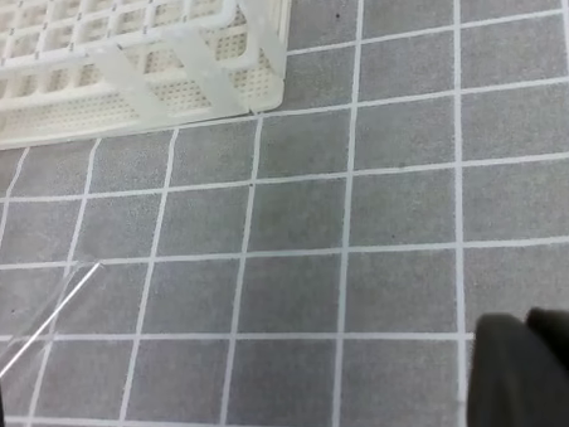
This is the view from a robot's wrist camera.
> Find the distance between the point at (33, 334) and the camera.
362 mm.
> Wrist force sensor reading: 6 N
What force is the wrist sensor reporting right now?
The wrist sensor is reporting 6 N.
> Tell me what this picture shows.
It shows a grey surface with white grid lines, part of a cream-coloured plastic rack at the top left, a thin pale object at the left edge and a blurry dark shape at the lower right.
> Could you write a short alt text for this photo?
A cream plastic rack sits on a grey surface marked with a white grid.
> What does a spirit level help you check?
Whether a surface is level
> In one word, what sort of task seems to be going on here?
Manipulation
